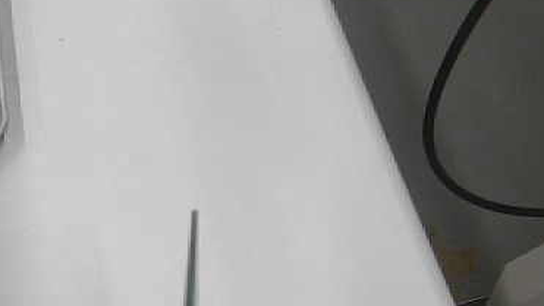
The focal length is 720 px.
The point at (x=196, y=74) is 0.000 metres above the work surface.
